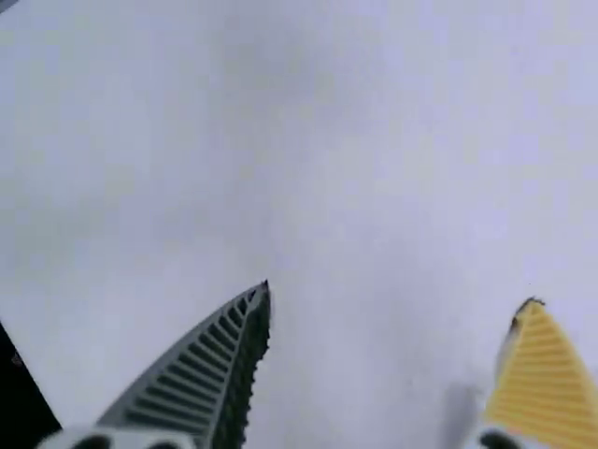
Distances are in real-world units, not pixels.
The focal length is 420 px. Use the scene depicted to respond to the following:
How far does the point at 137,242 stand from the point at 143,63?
0.103 metres

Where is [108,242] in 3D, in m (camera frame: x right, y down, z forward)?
(-0.103, 0.012, 0.242)

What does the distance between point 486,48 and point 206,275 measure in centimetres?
20.6

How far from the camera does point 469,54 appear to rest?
0.242 meters

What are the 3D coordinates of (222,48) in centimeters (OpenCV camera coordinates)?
(-3.8, -9.8, 24.2)

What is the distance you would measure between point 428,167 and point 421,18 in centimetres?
8.4

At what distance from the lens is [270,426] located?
24.8 centimetres

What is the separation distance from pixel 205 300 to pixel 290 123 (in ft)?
0.369

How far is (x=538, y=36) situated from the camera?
242 millimetres

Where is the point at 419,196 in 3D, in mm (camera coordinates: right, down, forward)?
(75, -14, 246)

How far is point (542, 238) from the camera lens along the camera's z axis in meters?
0.247

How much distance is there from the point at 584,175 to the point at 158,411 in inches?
10.26

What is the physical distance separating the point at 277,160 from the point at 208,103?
5.1 centimetres

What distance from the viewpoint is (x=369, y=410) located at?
248mm

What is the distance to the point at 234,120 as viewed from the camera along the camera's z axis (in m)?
0.243

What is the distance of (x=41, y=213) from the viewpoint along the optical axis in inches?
9.50

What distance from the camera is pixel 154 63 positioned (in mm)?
244

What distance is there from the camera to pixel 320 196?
0.245 meters
